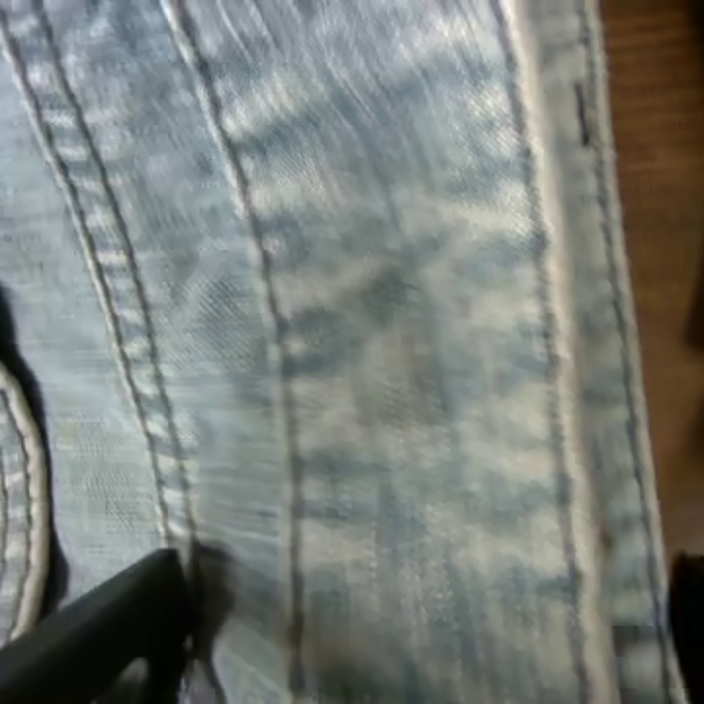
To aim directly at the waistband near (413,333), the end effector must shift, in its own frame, up.
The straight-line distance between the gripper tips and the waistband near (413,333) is 4 cm.
